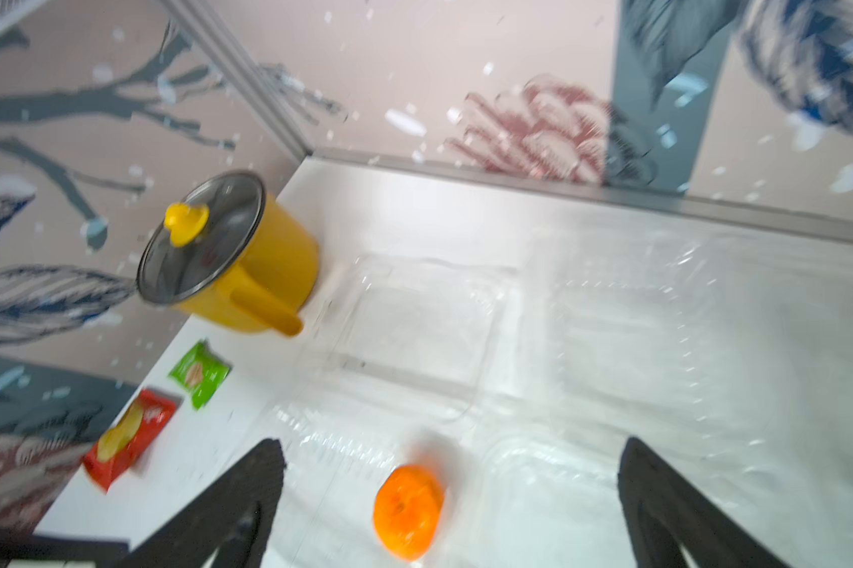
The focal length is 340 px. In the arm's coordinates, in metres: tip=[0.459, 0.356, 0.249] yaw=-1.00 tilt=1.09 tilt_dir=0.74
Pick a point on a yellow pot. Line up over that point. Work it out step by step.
Yellow pot: pixel (229, 261)
Where the gripper would land: (540, 493)
Offset right in the picture ≈ -0.273 m
Offset up in the picture ≈ 0.184 m
Picture right, in the arm's axes = (cos(yaw), sin(yaw)) = (cos(-1.00), sin(-1.00)) = (0.540, -0.841)
Picture up, in the arm's axes = (-sin(yaw), cos(yaw)) = (0.841, 0.540)
Move = offset right × picture right + offset up × picture up = -0.273 × (0.540, -0.841) + 0.184 × (0.841, 0.540) = (0.007, 0.329) m
Target = tip + move = (0.459, 0.356) + (0.007, 0.329) = (0.466, 0.685) m
Distance to move = √(0.007² + 0.329²) = 0.329 m
Lined up before moving (within 0.02 m)? 0.329 ≥ 0.02, so no
